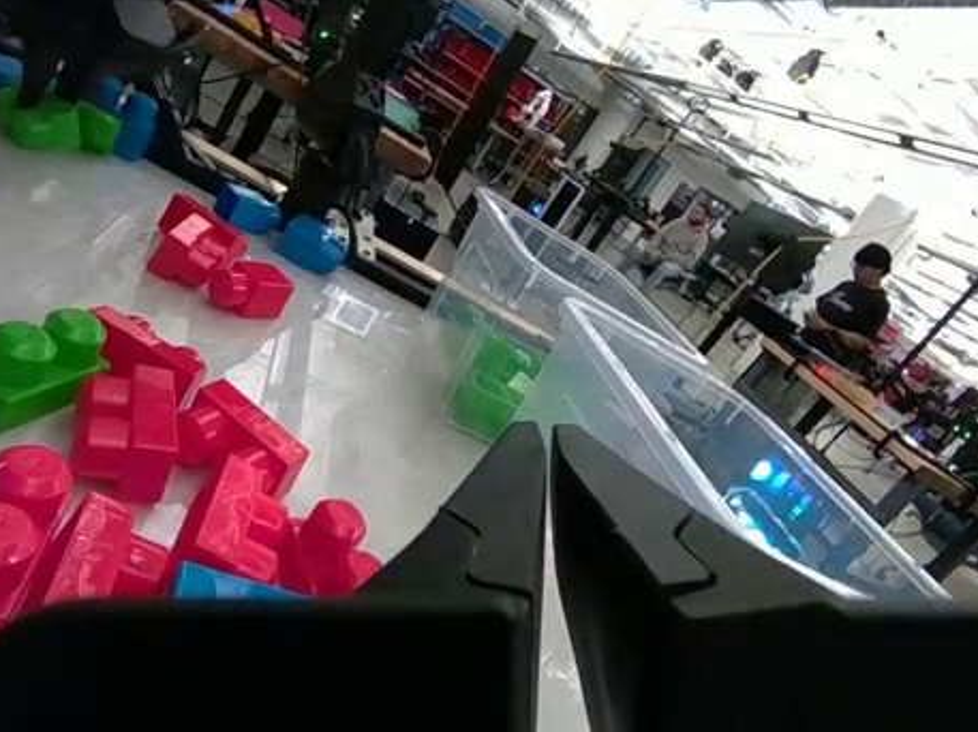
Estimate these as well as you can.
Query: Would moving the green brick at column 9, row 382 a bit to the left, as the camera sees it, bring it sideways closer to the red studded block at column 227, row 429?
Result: no
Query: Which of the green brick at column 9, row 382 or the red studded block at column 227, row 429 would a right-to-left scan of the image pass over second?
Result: the green brick
